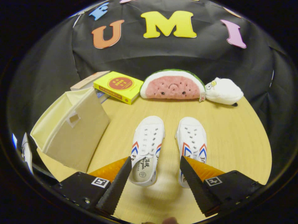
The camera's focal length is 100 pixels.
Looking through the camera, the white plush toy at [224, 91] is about thirty-two centimetres away.
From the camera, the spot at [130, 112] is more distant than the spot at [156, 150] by twenty-one centimetres.
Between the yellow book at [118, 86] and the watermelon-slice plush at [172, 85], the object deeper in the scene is the yellow book.
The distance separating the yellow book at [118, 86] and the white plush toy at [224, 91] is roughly forty-nine centimetres.
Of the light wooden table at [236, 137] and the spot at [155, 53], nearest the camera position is the light wooden table at [236, 137].
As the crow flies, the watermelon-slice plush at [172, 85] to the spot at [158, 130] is twenty-three centimetres.
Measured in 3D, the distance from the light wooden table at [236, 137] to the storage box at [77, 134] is forty-six centimetres.
